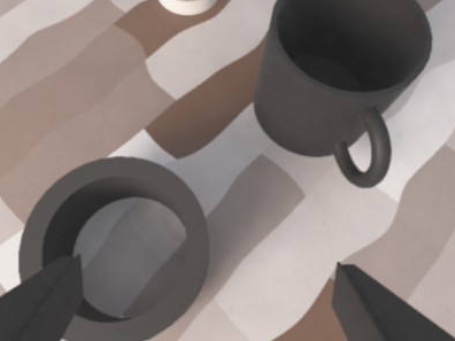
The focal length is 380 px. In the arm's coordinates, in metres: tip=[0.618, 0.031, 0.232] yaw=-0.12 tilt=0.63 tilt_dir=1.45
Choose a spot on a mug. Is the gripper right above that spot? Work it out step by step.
Mug: pixel (344, 52)
Going straight down, the gripper lands at: (207, 291)
Gap right in the image ≈ 0.096 m
Gap up in the image ≈ 0.169 m
Image right, in the arm's axes = (cos(yaw), sin(yaw)) = (cos(-0.12), sin(-0.12)) = (0.993, -0.120)
Image up, in the arm's axes = (-sin(yaw), cos(yaw)) = (0.120, 0.993)
Move = gap right * image right + gap up * image up = 0.096 * (0.993, -0.120) + 0.169 * (0.120, 0.993) = (0.116, 0.156) m
Goal = tip + move = (0.618, 0.031) + (0.116, 0.156) = (0.734, 0.187) m
Length of the move = sqrt(0.116^2 + 0.156^2) = 0.194 m
Lined up (within 0.02 m)? 0.194 >= 0.02, so no
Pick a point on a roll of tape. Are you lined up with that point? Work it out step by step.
Roll of tape: pixel (75, 210)
Going straight down, the gripper lands at: (207, 291)
Gap right in the image ≈ -0.081 m
Gap up in the image ≈ 0.043 m
Image right, in the arm's axes = (cos(yaw), sin(yaw)) = (cos(-0.12), sin(-0.12)) = (0.993, -0.120)
Image up, in the arm's axes = (-sin(yaw), cos(yaw)) = (0.120, 0.993)
Move = gap right * image right + gap up * image up = -0.081 * (0.993, -0.120) + 0.043 * (0.120, 0.993) = (-0.075, 0.052) m
Goal = tip + move = (0.618, 0.031) + (-0.075, 0.052) = (0.543, 0.083) m
Length of the move = sqrt((-0.075)^2 + 0.052^2) = 0.091 m
Lined up (within 0.02 m)? 0.091 >= 0.02, so no
